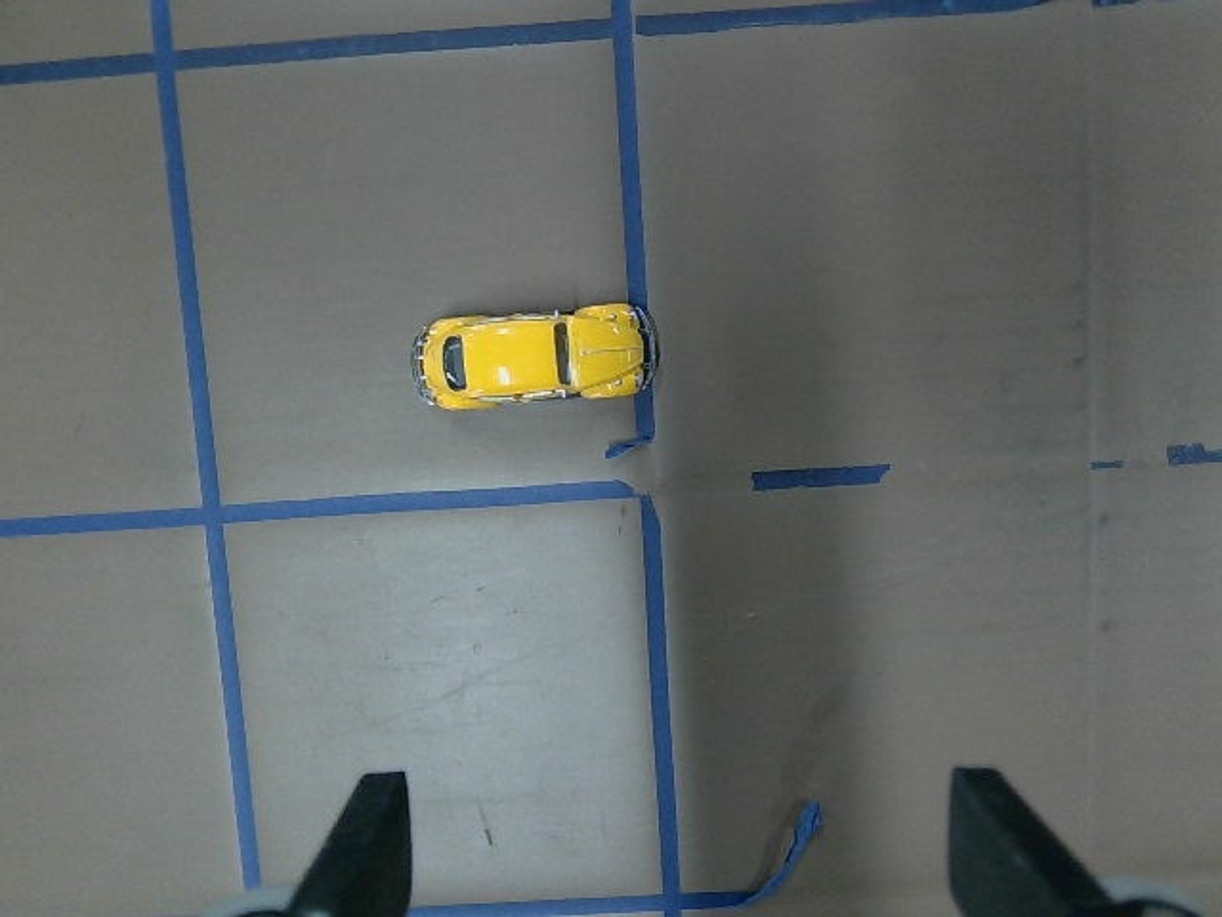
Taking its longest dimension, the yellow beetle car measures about 5 inches.
